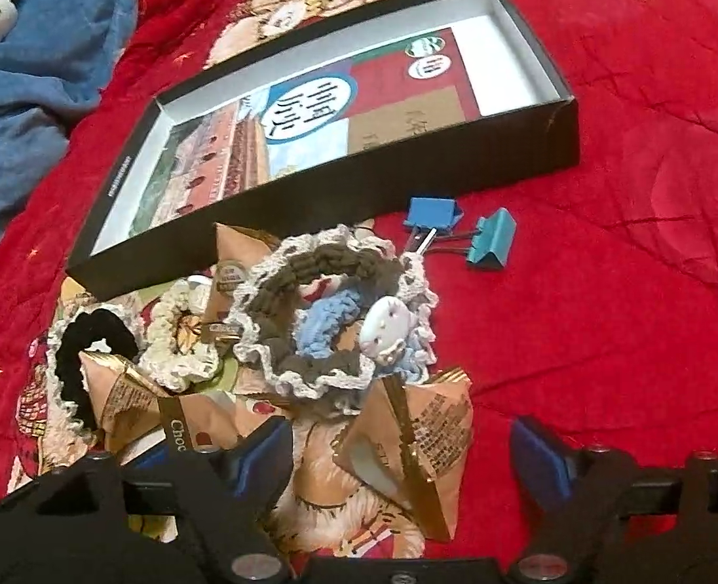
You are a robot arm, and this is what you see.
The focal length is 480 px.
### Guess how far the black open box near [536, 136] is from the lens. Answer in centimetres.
Maybe 21.0 centimeters.

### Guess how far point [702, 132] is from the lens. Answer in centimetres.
Maybe 19.9 centimeters.

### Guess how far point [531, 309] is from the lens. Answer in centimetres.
Maybe 18.7 centimeters.

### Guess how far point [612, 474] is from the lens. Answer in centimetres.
Maybe 7.6 centimeters.

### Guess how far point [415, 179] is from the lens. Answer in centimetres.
Maybe 23.4 centimeters.

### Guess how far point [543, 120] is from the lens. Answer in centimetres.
Maybe 20.3 centimeters.

